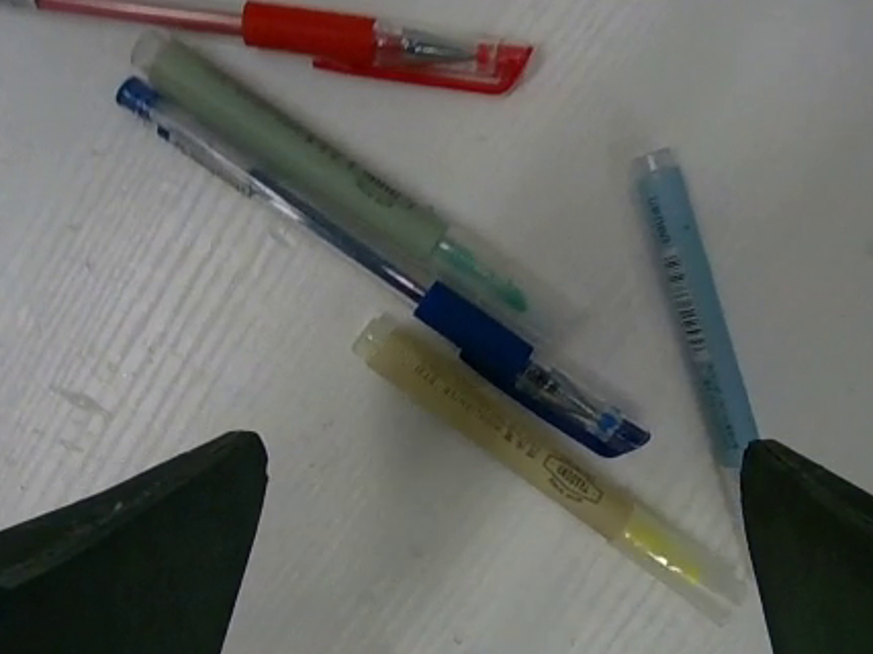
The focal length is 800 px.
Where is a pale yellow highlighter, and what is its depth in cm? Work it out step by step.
Position in the image: (546, 471)
Edge pixels: (365, 329), (739, 602)
Size in the image = √((739 - 365)² + (602 - 329)²) = 463 px
True size ≈ 12.3 cm
Distance = focal length · true size / size in the image = 800 · 12.3 / 463 = 21.3 cm
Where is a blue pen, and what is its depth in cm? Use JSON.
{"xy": [403, 285], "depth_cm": 19.3}
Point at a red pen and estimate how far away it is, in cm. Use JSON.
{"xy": [230, 21], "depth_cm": 18.3}
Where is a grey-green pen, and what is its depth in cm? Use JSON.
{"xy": [322, 174], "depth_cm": 18.5}
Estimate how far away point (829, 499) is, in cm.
10.8
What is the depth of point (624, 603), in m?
0.213
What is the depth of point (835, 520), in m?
0.103
